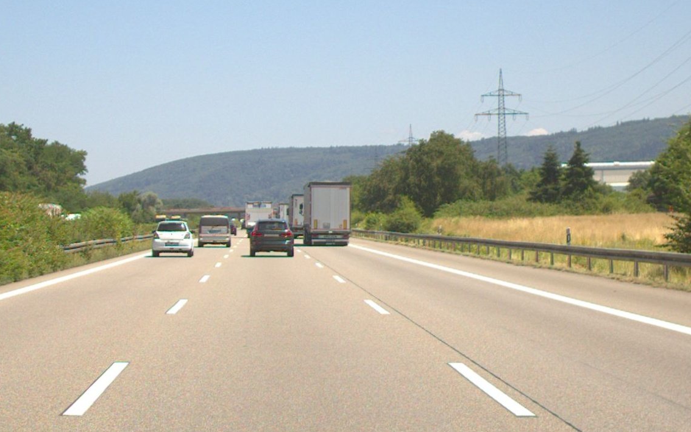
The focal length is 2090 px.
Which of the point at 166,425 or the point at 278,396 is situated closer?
the point at 166,425

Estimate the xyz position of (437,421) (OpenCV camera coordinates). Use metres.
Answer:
(0.70, 1.55, 15.88)

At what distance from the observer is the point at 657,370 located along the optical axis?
21060mm

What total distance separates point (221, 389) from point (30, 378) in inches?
79.7

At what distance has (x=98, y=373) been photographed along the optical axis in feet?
67.3

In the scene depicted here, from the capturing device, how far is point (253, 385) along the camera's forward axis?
19.1 metres

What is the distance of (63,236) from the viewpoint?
57.9 meters

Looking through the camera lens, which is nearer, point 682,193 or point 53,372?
point 53,372

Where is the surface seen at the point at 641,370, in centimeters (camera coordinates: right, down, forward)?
(300, 155, 2121)

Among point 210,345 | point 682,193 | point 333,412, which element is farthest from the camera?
point 682,193

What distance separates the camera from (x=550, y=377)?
20.5m

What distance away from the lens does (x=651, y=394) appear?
18606 millimetres

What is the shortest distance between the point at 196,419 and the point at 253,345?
9301 millimetres

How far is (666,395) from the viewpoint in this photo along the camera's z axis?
18.5 m

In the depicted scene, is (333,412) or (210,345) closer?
(333,412)

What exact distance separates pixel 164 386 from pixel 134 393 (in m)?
0.86

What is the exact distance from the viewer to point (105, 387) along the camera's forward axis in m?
18.8

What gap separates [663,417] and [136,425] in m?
4.10

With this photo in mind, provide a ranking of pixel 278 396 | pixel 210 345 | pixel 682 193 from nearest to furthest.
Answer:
pixel 278 396 → pixel 210 345 → pixel 682 193

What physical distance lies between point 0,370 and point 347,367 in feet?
11.8

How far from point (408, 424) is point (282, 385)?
3.68m

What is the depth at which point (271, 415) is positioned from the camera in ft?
53.0

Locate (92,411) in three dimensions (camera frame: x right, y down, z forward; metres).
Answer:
(-2.00, 1.54, 16.45)
